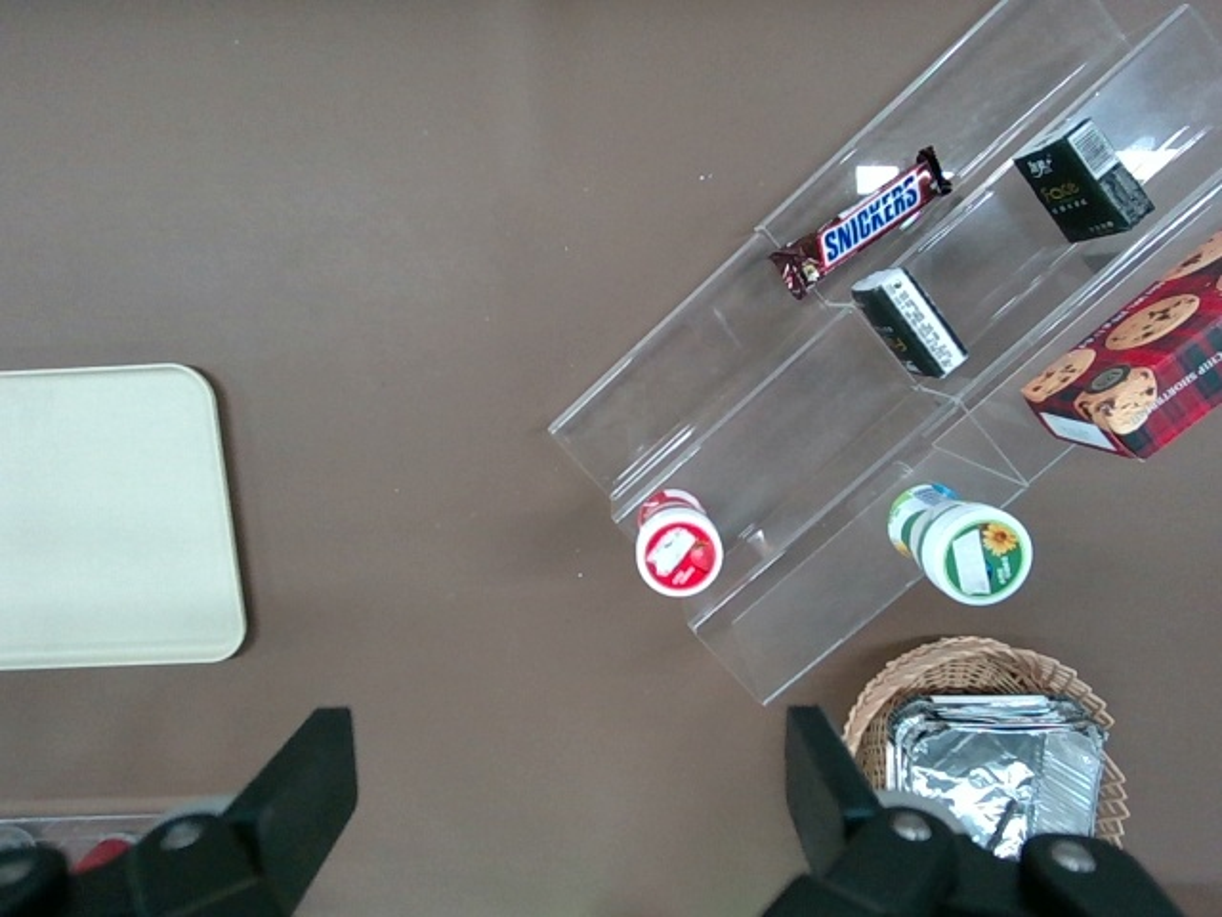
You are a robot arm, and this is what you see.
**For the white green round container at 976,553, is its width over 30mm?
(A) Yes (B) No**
A

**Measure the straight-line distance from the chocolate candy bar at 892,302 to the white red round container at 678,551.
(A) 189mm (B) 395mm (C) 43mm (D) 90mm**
A

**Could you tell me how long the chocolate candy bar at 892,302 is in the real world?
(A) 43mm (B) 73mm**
B

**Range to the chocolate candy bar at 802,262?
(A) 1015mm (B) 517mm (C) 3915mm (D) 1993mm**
B

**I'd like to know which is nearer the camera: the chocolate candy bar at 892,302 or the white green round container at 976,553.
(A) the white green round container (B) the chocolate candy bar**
A

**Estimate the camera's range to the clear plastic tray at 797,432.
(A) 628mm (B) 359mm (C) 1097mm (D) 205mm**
A

